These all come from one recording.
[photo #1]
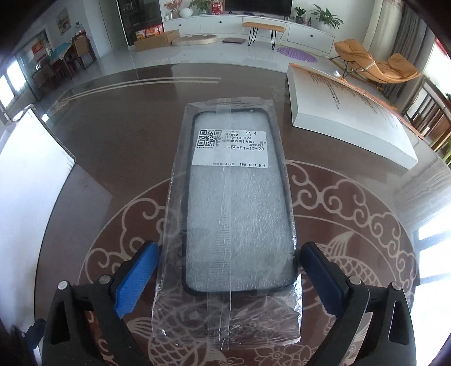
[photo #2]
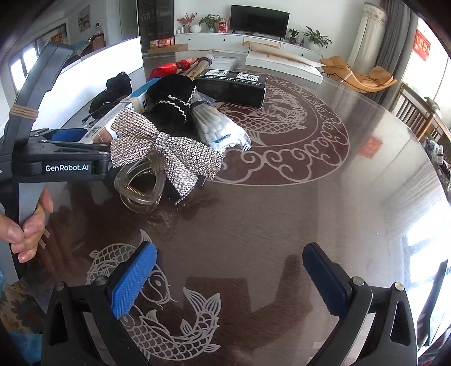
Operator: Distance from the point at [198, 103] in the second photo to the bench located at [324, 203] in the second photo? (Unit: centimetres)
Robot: 16.4 cm
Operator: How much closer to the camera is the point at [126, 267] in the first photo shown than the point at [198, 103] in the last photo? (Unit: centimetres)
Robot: 9.2 cm
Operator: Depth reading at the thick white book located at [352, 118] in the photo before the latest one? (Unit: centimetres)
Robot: 14.5 cm
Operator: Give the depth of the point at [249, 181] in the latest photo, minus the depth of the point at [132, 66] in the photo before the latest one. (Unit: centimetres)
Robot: -133.8 cm
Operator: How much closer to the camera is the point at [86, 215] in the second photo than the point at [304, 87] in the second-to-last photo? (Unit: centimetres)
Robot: 4.2 cm
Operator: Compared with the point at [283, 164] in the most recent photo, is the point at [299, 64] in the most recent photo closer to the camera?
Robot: no
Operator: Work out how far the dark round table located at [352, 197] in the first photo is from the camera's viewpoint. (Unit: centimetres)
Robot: 12.9 cm
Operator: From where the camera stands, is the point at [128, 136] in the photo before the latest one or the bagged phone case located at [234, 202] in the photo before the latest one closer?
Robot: the bagged phone case located at [234, 202] in the photo before the latest one
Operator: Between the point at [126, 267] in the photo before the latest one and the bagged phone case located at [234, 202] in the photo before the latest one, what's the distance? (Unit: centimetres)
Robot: 7.8 cm
